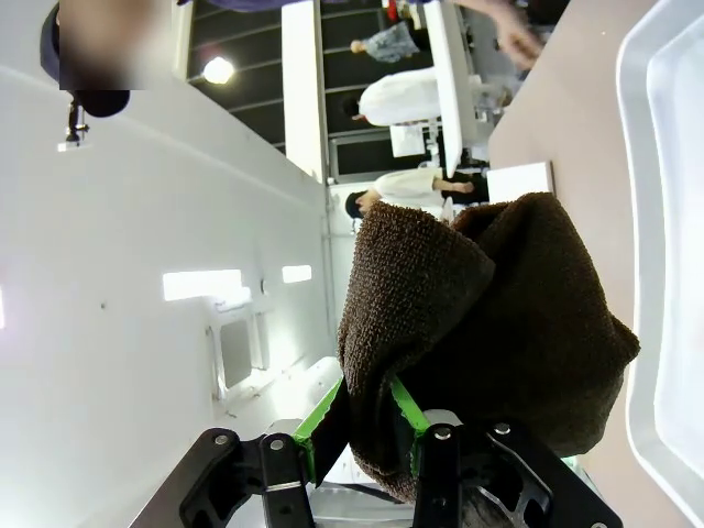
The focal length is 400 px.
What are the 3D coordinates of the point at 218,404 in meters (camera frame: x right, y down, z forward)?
(-0.975, 0.960, 2.714)

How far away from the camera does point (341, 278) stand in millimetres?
6233

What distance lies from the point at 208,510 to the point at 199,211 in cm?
292.0

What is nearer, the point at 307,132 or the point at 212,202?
the point at 212,202

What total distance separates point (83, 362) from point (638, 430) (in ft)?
6.541

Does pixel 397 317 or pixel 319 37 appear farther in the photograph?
pixel 319 37

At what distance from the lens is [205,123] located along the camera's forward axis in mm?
2867

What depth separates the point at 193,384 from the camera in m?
2.443

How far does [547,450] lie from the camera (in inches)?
3.40

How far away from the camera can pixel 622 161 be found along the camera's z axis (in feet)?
1.092

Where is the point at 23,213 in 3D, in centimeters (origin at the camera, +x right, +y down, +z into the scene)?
(-136.5, -24.3, 125.7)

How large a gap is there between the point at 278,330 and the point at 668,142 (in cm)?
395.5

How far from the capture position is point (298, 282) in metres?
4.740

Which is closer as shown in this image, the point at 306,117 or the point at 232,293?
the point at 232,293

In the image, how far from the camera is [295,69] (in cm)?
570.4

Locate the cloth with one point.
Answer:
[495, 331]

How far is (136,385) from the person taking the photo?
6.285ft

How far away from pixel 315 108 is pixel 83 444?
217.79 inches
